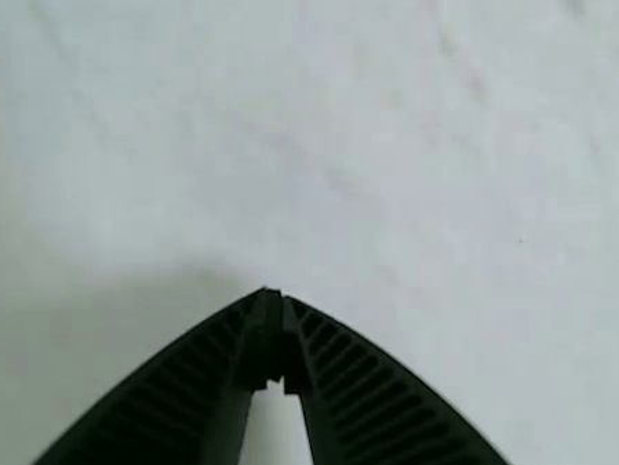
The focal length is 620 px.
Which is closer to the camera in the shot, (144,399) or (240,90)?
(144,399)

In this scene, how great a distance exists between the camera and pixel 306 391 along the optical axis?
0.342ft

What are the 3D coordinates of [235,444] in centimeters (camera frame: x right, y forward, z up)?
(-1.2, 10.4, -3.5)

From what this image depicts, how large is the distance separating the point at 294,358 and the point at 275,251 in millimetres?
30

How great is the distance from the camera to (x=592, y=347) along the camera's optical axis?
0.433 ft

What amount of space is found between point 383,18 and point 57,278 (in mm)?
94

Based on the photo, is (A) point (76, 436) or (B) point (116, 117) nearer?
(A) point (76, 436)

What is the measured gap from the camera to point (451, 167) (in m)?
0.137

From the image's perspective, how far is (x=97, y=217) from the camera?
140 mm

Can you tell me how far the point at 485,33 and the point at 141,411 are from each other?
0.107 meters

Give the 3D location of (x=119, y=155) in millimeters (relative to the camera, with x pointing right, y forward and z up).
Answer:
(-43, 141, 17)

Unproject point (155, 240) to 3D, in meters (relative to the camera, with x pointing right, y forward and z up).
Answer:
(-0.034, 0.139, -0.002)

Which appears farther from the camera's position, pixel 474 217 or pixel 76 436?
pixel 474 217

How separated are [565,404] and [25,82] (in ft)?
0.456

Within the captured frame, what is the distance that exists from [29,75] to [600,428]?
0.147 m

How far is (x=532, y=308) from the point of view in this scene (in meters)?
0.133

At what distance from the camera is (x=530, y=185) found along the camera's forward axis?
136 mm

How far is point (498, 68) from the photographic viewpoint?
0.455 ft

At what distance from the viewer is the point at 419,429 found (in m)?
0.090

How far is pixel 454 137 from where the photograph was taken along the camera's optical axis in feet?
0.452

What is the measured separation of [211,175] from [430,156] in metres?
0.049
